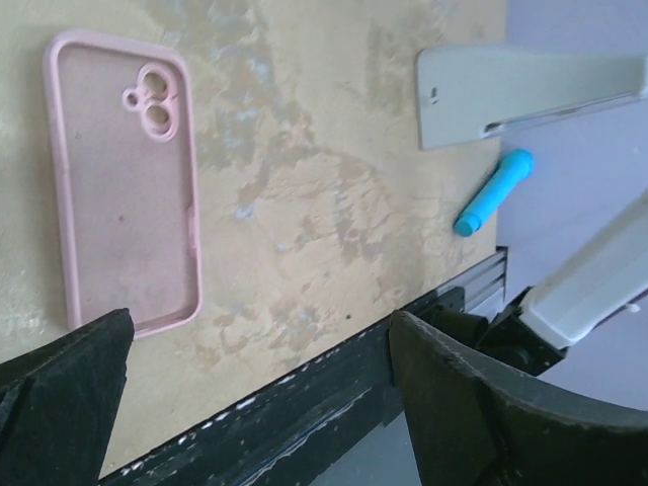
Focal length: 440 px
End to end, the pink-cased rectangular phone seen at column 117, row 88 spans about 16.6 cm.
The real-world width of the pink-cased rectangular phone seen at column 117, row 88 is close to 8.1 cm.
